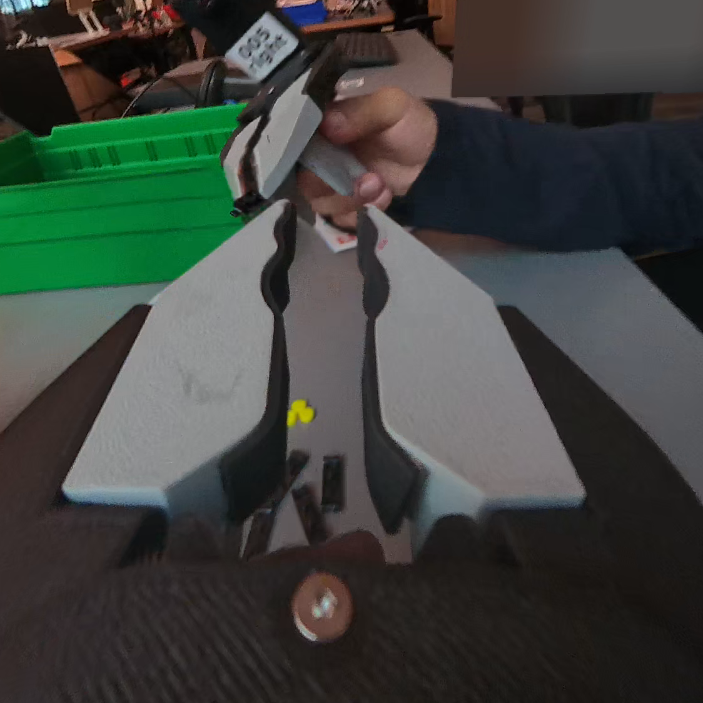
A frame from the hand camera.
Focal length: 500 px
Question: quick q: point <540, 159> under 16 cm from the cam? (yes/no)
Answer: no

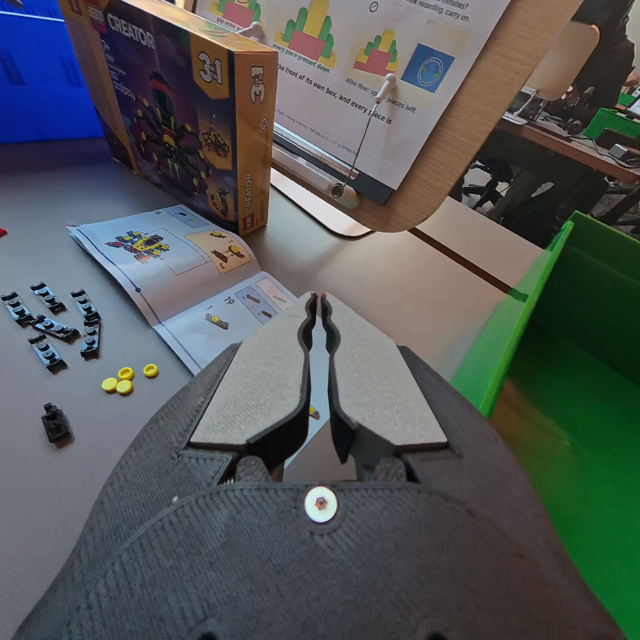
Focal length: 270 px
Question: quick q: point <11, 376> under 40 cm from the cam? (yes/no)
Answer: yes

